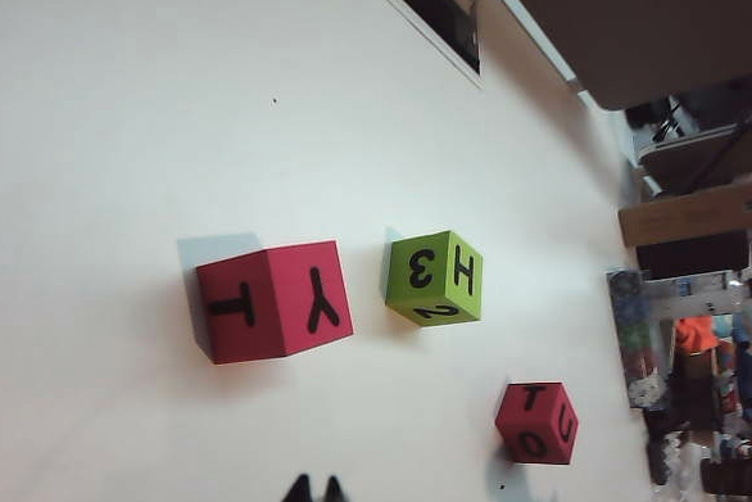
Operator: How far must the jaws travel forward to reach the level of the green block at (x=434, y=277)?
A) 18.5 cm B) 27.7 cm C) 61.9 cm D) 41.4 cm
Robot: B
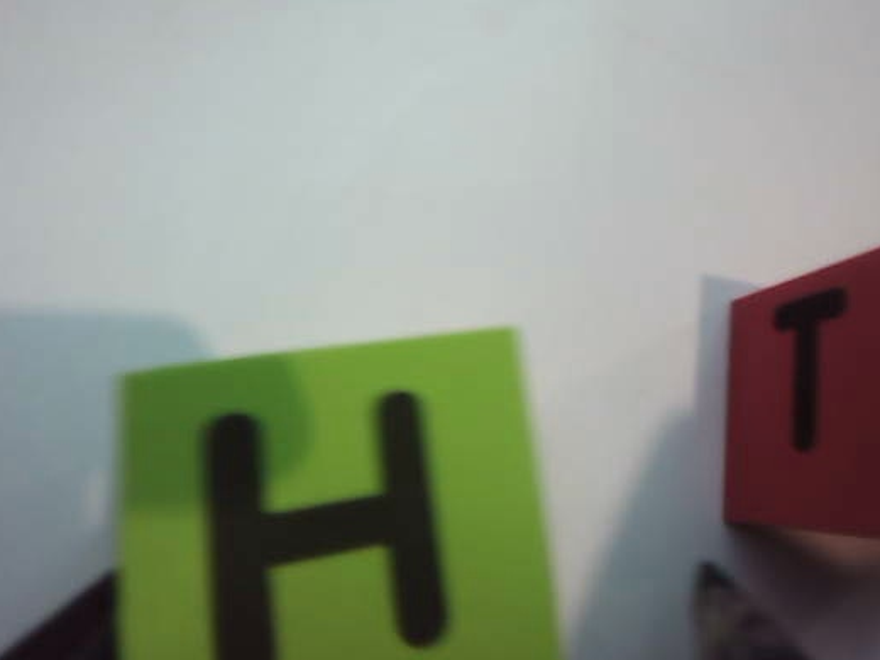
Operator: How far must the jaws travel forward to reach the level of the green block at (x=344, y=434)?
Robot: 1.1 cm
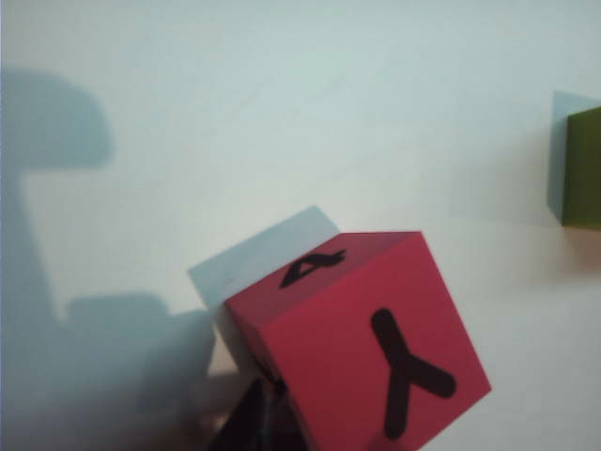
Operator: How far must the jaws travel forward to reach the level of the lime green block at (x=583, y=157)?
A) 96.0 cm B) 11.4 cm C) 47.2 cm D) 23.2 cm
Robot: B
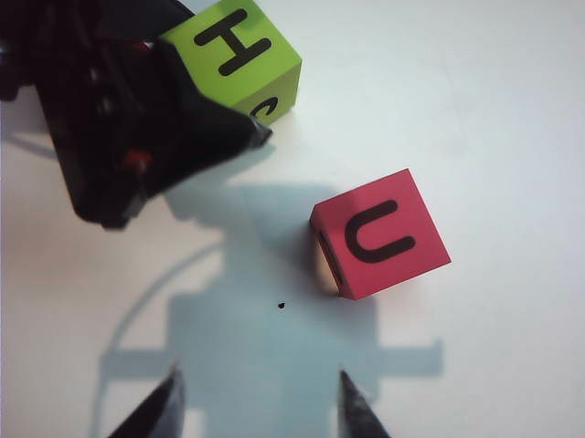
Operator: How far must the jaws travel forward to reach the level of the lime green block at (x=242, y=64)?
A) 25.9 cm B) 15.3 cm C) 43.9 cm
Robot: B
